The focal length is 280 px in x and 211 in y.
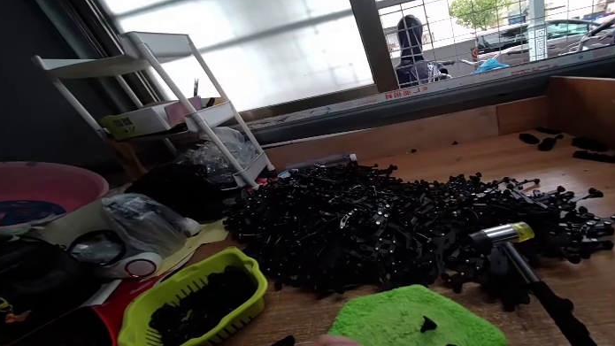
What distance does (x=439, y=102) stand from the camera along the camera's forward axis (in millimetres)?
770

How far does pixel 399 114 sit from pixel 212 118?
1.760ft

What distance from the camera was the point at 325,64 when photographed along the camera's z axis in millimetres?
817

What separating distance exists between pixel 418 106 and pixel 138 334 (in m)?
0.863

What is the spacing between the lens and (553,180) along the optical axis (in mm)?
481

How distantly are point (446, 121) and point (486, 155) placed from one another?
19.9 centimetres

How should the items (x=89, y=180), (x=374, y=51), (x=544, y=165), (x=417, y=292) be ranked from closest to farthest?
(x=417, y=292)
(x=544, y=165)
(x=374, y=51)
(x=89, y=180)

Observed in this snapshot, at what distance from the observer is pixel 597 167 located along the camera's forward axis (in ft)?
1.586

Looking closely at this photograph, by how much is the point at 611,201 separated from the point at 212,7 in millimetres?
1132

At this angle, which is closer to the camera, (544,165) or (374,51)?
(544,165)

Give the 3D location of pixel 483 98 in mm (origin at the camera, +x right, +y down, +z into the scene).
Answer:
(527, -297, 744)

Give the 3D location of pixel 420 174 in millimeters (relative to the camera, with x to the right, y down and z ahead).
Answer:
(291, 4, 682)

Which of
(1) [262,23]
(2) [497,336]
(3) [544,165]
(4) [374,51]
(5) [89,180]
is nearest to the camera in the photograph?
(2) [497,336]

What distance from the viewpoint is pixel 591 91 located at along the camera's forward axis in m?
0.540

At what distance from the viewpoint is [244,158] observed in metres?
0.844

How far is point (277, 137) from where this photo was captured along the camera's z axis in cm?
93.7

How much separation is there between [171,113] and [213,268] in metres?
0.465

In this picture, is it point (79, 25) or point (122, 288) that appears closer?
point (122, 288)

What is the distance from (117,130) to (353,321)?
745 mm

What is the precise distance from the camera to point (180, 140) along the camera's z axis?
1102mm

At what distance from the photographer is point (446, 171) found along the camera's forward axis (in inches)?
25.79

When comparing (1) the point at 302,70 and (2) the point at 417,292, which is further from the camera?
(1) the point at 302,70

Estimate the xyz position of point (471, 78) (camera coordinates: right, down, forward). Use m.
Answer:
(0.474, -0.365, 0.714)
